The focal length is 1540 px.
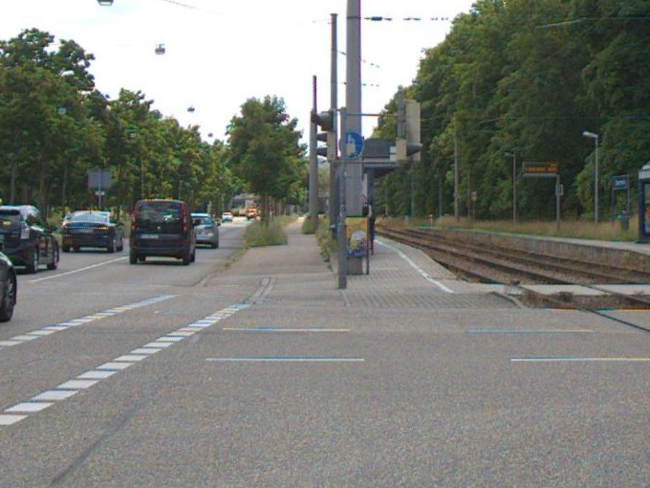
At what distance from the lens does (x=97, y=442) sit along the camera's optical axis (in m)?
9.70

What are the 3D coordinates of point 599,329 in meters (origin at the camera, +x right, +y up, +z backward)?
(3.37, -1.00, -18.85)

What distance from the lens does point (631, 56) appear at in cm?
7252

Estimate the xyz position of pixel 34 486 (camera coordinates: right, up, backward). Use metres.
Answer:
(-1.52, -1.21, -8.21)

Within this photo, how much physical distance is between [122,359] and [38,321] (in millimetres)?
5199

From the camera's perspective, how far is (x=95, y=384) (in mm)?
12676

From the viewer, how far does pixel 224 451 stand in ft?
30.8

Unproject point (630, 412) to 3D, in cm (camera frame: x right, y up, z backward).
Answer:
(216, -114, -1089)

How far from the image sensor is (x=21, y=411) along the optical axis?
11.1 m

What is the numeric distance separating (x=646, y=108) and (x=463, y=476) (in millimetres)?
68200

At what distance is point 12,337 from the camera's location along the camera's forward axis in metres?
17.3

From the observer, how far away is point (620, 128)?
2897 inches

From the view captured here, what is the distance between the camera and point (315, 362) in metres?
14.5

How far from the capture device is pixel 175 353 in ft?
50.8
